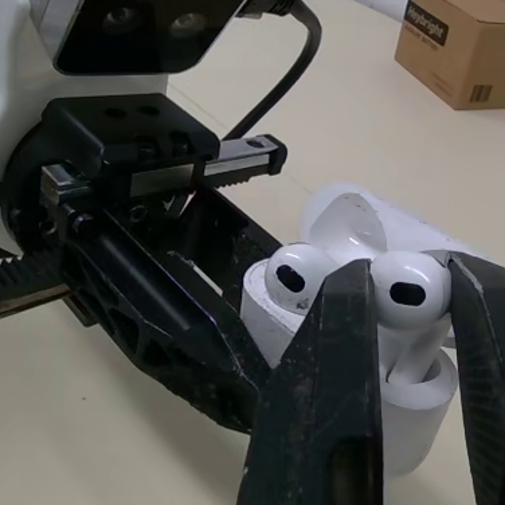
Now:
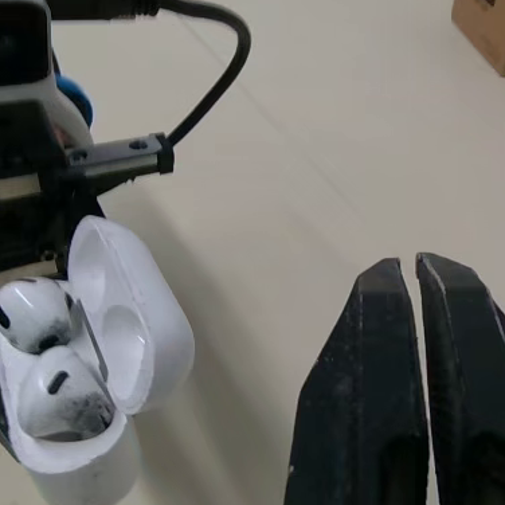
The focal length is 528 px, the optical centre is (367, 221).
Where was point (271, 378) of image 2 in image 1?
hidden
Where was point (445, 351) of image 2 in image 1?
on the gripper
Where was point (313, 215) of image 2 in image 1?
hidden
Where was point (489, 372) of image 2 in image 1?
on the gripper
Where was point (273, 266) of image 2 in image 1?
hidden
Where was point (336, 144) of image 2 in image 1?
[320, 172]
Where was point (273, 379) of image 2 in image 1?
hidden
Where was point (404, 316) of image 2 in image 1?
on the gripper
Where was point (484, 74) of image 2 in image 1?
[439, 108]
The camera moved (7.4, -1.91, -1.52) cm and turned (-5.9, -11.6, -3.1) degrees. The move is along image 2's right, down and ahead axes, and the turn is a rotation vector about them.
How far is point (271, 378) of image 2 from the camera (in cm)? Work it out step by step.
In image 1: hidden, so can't triangulate
Estimated depth ≈ 26.8 cm
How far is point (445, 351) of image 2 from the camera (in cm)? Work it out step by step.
In image 1: it moves with the camera, so can't triangulate
Estimated depth ≈ 7.0 cm
